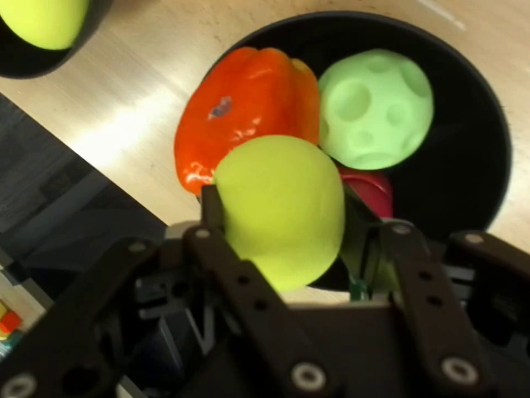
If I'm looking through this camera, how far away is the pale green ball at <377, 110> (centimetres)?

18.9 cm

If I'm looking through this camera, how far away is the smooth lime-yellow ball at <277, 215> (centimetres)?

14.1 cm

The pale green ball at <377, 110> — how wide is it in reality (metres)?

0.053 m

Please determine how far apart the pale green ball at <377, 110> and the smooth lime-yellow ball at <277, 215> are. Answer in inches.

3.4 in

